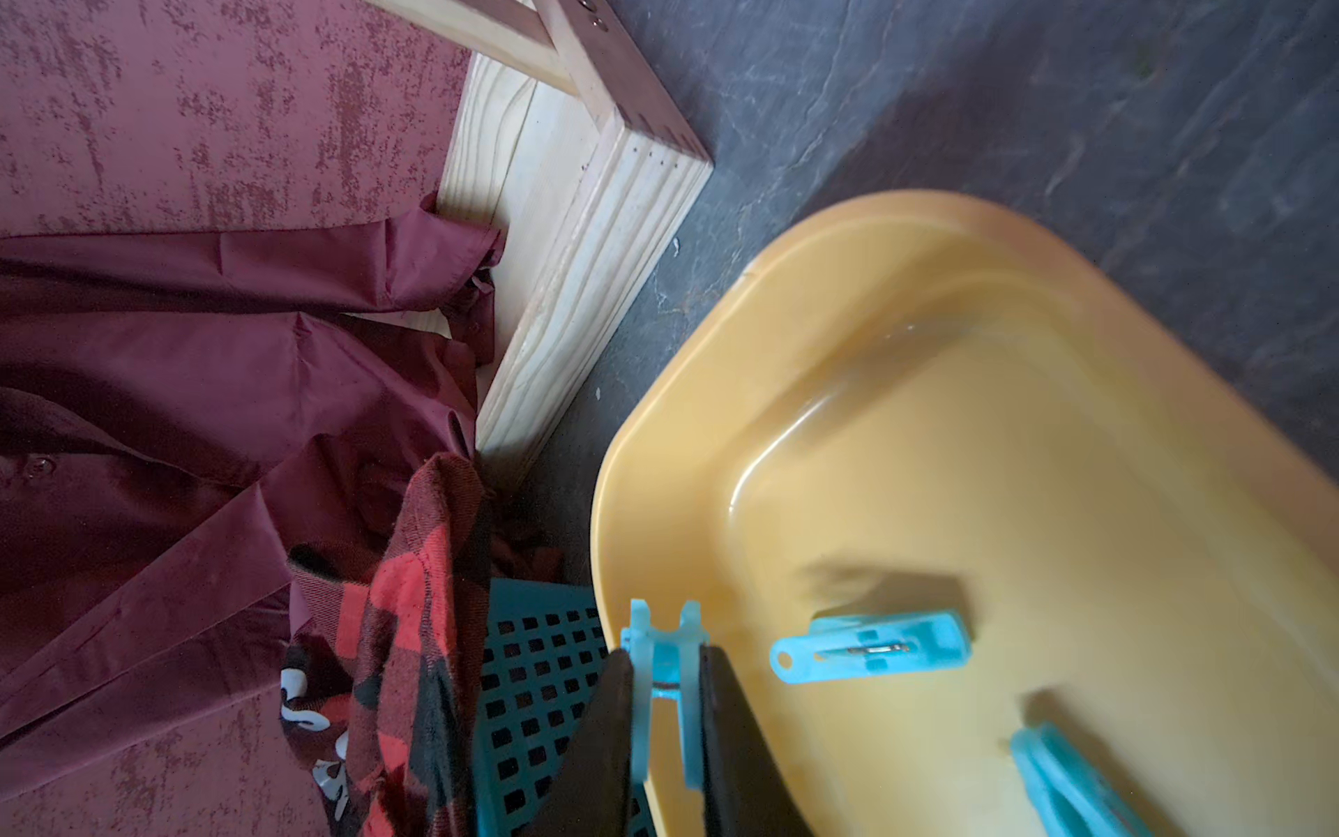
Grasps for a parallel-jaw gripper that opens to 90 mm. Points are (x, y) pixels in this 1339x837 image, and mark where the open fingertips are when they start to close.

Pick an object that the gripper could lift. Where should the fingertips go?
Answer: [[852, 581], [895, 711]]

